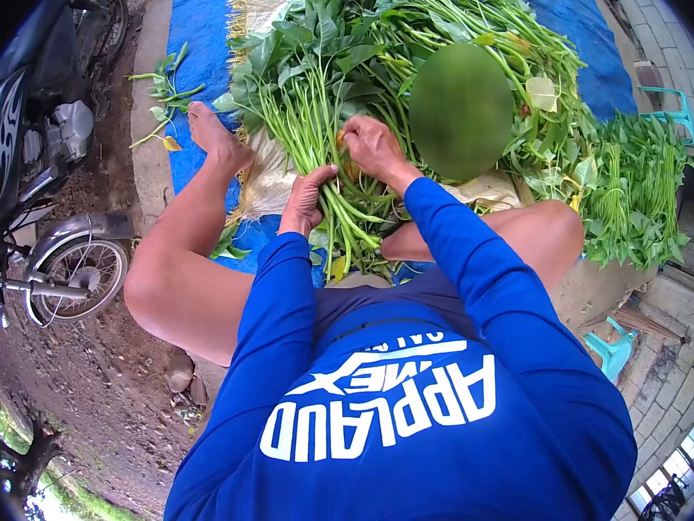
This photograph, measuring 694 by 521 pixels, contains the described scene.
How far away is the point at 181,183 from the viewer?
0.62m

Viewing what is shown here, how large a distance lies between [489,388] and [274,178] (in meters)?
0.62

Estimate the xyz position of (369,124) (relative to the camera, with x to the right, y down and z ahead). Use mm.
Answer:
(36, -227, 404)

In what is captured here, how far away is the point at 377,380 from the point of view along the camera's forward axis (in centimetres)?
27.3

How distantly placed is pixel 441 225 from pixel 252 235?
502mm

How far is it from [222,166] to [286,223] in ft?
0.75

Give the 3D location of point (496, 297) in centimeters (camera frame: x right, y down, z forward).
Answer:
(17.5, 4.2, 27.6)

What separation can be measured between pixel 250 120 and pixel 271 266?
43.2 cm

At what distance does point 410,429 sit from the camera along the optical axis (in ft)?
0.57

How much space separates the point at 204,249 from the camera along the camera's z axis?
1.257 ft

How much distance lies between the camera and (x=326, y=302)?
0.47 meters

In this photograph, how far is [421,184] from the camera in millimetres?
375

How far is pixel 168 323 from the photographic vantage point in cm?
29.3

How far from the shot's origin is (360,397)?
23.7 cm

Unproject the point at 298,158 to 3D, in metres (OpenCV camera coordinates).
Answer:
(-0.094, -0.196, 0.485)

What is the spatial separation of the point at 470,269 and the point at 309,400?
249 millimetres

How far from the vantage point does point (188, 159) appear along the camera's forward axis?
604 millimetres

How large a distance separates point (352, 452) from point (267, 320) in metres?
0.20
